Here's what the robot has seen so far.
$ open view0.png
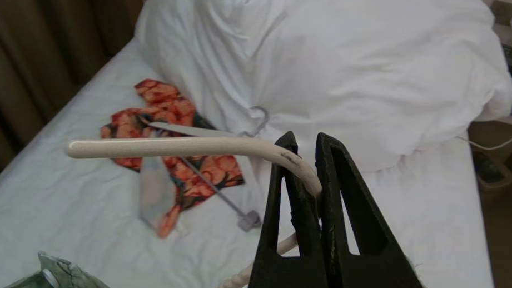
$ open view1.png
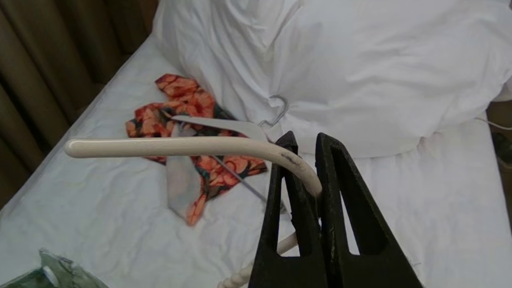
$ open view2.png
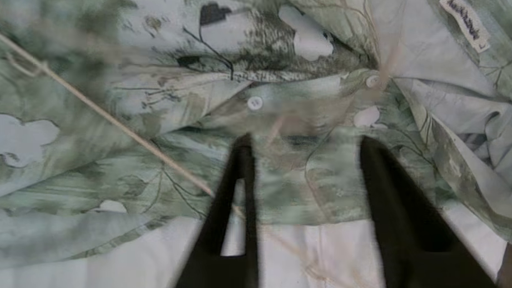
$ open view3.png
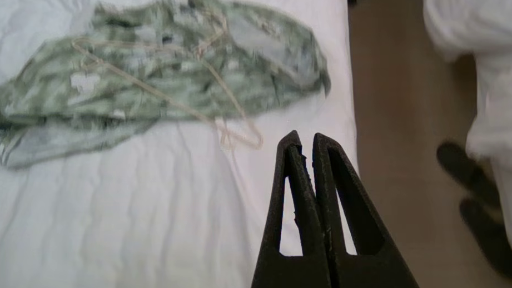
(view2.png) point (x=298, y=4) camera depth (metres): 0.270
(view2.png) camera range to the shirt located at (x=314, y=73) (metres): 0.283
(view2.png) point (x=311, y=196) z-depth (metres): 0.313
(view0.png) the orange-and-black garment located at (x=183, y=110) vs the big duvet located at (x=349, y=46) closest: big duvet
